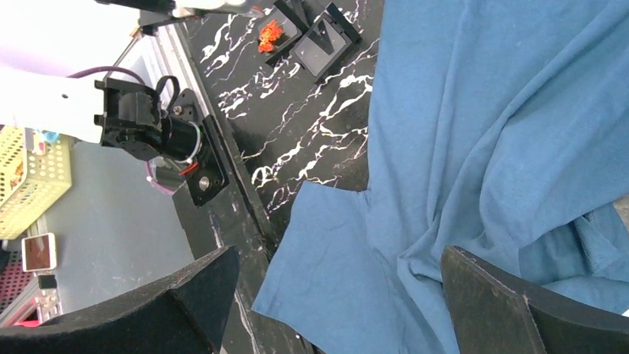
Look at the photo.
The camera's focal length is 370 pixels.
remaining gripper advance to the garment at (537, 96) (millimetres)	193
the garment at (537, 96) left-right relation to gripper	right
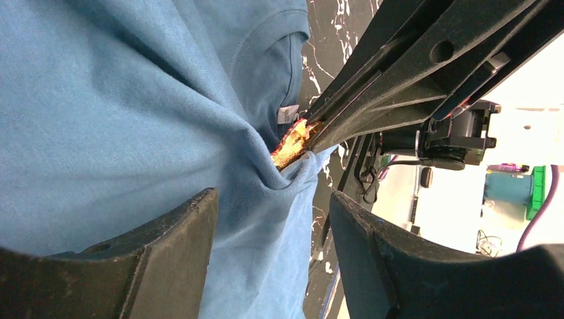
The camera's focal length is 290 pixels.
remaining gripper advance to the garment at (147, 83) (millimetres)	27
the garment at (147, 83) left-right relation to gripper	left
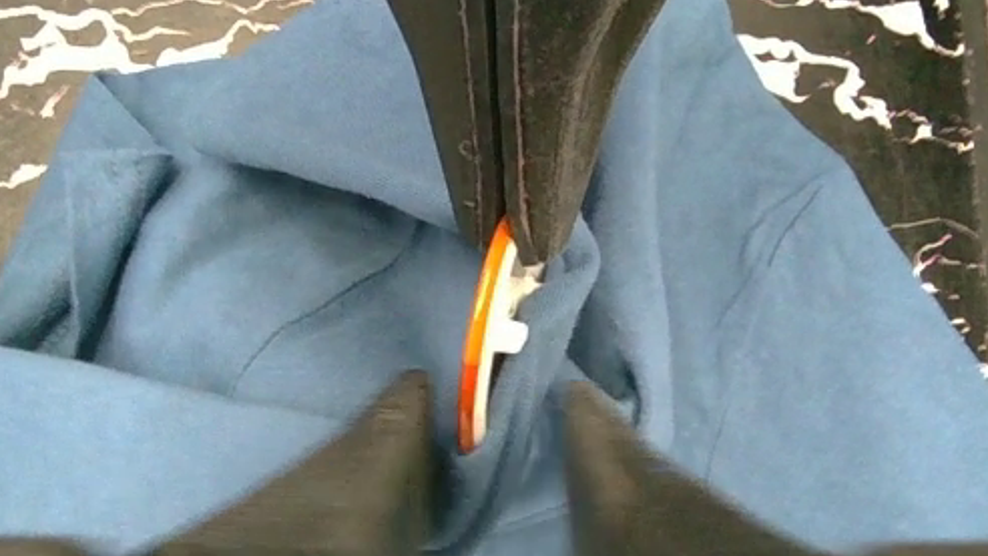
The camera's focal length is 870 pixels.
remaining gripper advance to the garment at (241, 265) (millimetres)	71
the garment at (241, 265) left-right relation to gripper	left
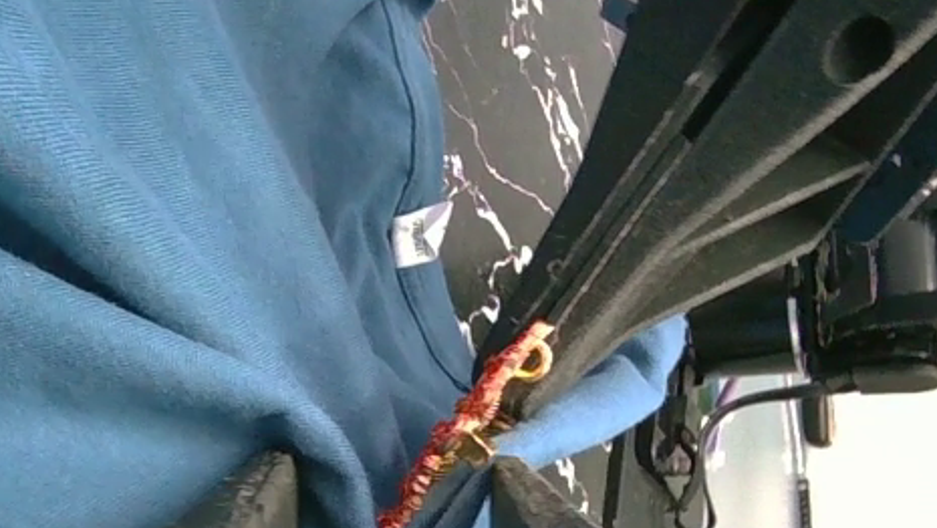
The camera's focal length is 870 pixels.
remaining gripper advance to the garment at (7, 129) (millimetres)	9
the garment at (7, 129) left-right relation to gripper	left
